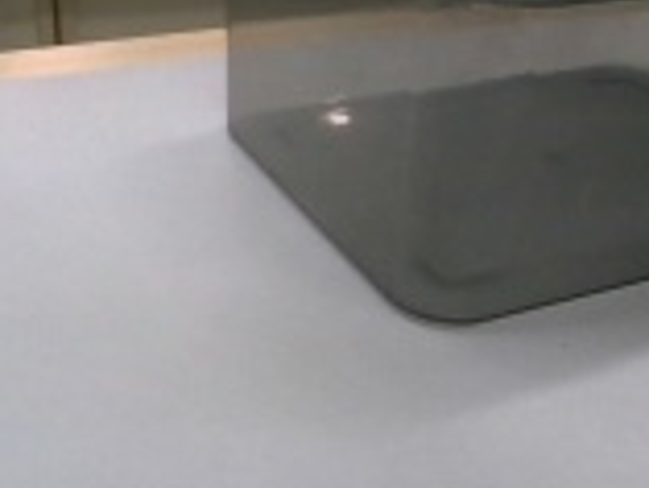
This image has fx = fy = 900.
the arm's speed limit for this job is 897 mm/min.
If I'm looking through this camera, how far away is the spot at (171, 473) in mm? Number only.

206

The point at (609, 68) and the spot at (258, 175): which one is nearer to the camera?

point at (609, 68)

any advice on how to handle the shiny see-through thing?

grip it gently by an edge so you don't scratch or crack it.

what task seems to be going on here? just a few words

unclear, maybe approaching something on a table

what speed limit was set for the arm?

the arm's speed limit is 897 mm/min.

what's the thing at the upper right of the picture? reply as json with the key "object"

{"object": "smoky grey see-through plastic item with a rounded corner"}

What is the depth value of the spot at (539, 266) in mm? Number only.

263

